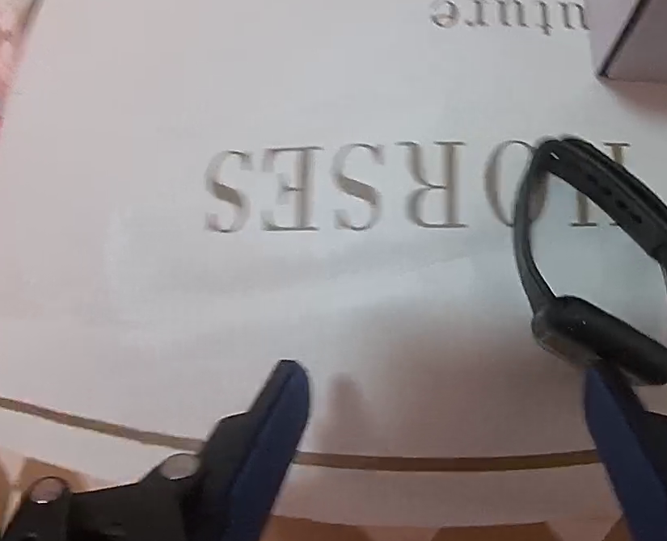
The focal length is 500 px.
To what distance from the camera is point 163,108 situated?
0.179m

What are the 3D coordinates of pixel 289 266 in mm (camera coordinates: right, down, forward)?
(-14, -1, 161)

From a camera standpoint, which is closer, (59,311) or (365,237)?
(365,237)

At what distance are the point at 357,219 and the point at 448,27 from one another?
7.5 cm

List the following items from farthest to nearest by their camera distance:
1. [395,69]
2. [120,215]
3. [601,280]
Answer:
1. [120,215]
2. [395,69]
3. [601,280]

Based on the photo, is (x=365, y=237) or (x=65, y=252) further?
(x=65, y=252)

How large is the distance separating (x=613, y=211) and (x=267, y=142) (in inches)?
4.57

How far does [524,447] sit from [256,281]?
0.330 feet

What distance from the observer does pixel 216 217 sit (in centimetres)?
16.9

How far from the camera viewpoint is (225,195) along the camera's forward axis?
0.552 ft

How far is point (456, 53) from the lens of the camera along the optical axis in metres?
0.153

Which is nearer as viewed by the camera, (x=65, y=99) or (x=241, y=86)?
(x=241, y=86)

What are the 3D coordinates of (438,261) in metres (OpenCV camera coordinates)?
(0.032, -0.003, 0.149)

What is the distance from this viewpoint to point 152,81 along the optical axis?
0.596 ft

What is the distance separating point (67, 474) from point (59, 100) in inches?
6.34

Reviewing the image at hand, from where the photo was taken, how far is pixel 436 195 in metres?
0.151

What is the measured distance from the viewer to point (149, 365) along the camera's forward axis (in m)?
0.171

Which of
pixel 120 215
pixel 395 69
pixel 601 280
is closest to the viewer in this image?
pixel 601 280

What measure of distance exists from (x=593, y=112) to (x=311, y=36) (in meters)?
0.103

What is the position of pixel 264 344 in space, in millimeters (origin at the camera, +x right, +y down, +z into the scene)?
(-23, 24, 161)

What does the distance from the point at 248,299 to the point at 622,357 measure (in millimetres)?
115

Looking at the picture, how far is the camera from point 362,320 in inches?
6.05

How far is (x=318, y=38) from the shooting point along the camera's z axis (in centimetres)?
16.6
